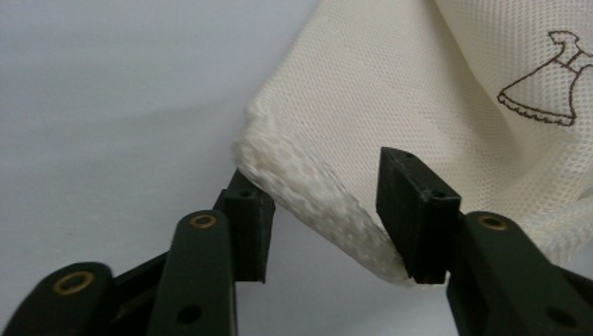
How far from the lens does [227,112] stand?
6.58 inches

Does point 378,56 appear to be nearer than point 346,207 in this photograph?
No

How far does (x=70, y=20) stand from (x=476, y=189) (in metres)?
0.26

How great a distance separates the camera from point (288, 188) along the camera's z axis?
0.295 ft

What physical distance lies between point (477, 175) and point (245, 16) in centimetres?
19.2

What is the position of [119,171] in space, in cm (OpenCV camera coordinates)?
(-7.8, 0.1, 13.4)

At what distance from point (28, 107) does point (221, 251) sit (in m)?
0.13

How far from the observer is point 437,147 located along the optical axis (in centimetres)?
20.9

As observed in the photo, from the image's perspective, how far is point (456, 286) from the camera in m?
0.07

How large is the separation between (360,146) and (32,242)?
16.3 centimetres

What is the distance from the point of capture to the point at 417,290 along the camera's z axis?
0.18m

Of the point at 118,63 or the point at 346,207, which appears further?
the point at 118,63

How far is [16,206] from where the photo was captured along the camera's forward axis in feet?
0.38

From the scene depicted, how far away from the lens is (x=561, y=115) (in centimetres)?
18.2

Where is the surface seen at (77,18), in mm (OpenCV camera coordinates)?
(-112, -76, 153)

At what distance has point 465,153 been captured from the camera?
0.21 m
